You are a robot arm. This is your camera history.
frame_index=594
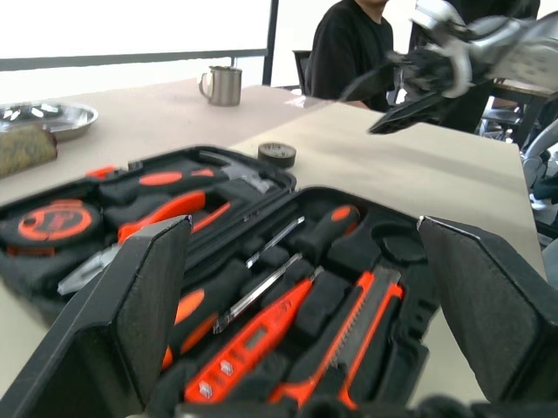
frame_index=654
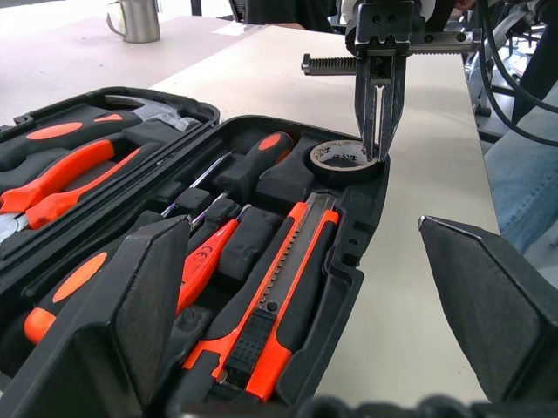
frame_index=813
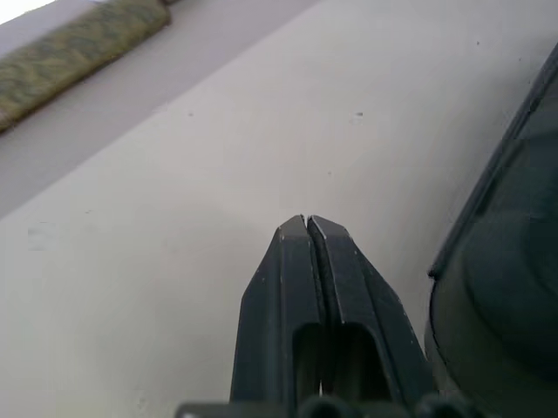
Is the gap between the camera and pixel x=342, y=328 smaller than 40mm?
no
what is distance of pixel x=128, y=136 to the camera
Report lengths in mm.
around 220mm
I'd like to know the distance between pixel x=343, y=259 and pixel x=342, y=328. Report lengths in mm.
around 15mm
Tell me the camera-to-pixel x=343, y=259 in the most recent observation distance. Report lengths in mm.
around 70mm
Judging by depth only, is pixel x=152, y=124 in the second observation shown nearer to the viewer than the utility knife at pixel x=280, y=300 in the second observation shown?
no
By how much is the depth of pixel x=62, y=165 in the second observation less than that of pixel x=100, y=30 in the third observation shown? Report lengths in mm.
66mm
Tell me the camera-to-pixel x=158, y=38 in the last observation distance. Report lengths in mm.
around 322mm
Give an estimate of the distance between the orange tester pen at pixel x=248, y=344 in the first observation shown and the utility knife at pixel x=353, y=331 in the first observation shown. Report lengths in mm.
around 60mm
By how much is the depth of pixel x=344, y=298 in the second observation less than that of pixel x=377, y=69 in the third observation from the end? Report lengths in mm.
266mm
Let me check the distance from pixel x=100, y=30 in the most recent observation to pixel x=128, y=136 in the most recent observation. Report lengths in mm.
around 142mm
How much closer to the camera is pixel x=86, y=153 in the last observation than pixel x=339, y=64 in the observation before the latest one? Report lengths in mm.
48mm
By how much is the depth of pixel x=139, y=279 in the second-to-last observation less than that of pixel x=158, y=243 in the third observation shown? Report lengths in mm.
91mm
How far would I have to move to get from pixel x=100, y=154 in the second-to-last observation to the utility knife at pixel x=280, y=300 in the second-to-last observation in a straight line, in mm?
around 180mm
